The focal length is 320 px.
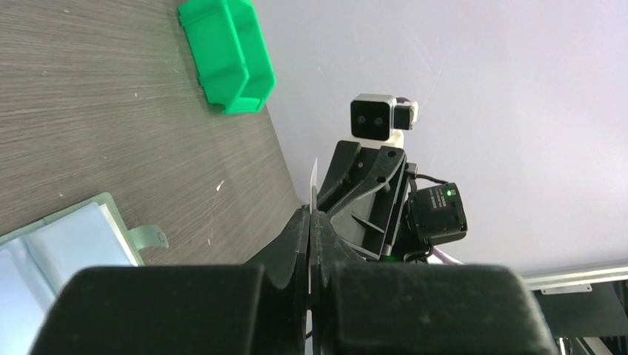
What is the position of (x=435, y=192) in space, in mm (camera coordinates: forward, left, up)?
(345, -131, -16)

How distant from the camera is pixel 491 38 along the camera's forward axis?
62.1 cm

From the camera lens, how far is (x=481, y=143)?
0.681 metres

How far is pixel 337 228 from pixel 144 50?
333 mm

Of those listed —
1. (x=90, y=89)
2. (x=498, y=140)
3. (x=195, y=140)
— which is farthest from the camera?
(x=498, y=140)

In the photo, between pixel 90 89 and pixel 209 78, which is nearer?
pixel 90 89

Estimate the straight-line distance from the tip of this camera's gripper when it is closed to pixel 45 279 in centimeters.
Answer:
20.2

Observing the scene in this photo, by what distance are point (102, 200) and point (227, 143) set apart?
254mm

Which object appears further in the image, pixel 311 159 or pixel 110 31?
pixel 311 159

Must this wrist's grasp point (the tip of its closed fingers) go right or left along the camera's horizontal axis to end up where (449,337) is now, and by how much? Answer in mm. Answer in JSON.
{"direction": "right", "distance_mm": 16}

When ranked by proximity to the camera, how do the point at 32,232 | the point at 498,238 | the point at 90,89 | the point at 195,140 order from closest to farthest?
the point at 32,232
the point at 90,89
the point at 195,140
the point at 498,238

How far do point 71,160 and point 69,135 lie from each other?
2.2cm

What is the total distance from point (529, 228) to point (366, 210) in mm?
639

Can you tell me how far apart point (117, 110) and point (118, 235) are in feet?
0.427

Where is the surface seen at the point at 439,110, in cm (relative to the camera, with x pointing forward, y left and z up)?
(67.8, -26.7, 14.4)

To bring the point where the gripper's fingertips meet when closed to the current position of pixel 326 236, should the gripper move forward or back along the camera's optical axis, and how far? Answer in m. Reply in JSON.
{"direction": "back", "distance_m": 0.042}

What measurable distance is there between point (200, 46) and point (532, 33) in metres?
0.606

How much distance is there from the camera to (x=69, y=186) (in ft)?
0.851

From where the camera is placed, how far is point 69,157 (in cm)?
26.5

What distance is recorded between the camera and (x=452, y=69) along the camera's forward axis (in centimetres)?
65.1

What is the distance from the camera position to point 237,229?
1.582 ft

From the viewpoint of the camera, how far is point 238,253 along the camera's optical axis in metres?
0.467

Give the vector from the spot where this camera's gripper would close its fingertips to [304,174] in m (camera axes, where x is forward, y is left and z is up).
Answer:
(0.628, 0.019, 0.026)

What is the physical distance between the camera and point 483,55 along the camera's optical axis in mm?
632

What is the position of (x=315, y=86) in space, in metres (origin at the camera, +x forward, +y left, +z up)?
(0.713, -0.004, 0.206)

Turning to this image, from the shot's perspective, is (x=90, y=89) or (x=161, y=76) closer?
(x=90, y=89)

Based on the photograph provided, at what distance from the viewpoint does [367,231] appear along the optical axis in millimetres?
262
